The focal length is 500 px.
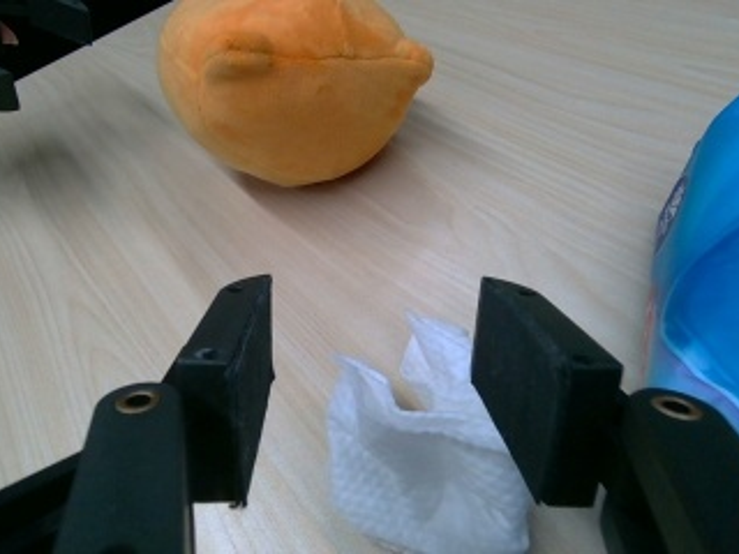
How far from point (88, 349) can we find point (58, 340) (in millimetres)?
22

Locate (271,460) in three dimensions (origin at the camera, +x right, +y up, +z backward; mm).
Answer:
(-38, -70, -189)

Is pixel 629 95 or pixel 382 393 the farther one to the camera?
pixel 629 95

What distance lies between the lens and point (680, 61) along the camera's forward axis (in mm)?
309

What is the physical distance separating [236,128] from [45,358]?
0.494 ft

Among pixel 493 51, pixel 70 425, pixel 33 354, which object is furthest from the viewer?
pixel 493 51

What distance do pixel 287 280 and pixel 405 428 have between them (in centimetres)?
10.4

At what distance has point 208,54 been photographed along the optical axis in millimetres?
218

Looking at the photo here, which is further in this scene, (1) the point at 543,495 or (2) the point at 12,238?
(2) the point at 12,238

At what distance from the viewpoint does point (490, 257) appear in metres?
0.236

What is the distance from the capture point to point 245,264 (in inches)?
10.21

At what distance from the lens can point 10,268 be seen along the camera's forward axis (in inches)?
11.39

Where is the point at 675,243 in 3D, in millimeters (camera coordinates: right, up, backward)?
(100, 11, -173)

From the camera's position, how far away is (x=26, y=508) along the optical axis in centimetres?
5.7

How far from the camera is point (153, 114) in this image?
0.382m

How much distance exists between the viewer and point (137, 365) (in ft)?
0.746

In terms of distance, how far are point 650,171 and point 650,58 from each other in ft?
0.347
